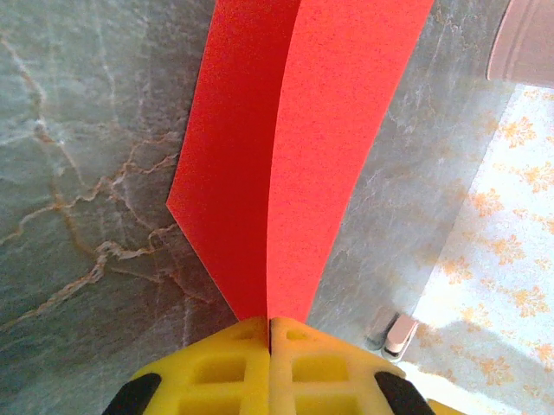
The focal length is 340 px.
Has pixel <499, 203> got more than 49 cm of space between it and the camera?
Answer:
yep
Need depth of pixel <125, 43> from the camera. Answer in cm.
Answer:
about 6.1 cm
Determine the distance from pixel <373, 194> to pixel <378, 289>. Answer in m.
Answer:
about 0.143 m
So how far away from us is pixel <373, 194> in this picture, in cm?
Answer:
about 19.9 cm
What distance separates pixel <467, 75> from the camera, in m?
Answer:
about 0.273 m
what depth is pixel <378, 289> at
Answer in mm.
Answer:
about 310 mm
